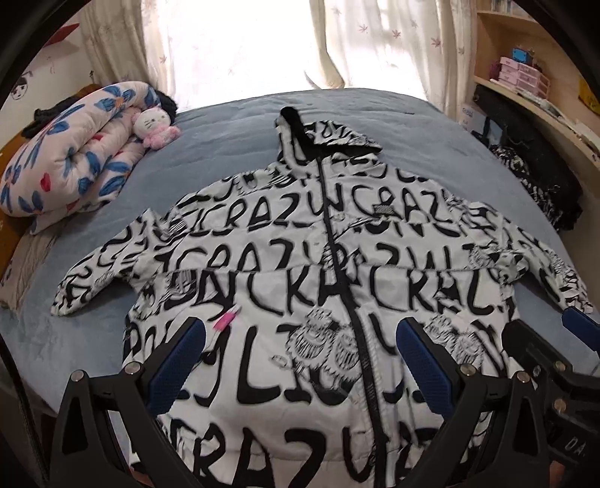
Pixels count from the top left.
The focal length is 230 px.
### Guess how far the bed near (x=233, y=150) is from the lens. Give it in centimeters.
~67.6 cm

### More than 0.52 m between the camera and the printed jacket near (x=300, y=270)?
nope

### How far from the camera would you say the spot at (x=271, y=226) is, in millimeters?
~448 mm

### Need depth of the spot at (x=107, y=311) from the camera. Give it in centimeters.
~32.2 cm

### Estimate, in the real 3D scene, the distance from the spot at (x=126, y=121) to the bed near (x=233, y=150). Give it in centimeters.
~50.0 cm

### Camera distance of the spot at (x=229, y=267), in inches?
~14.9 in

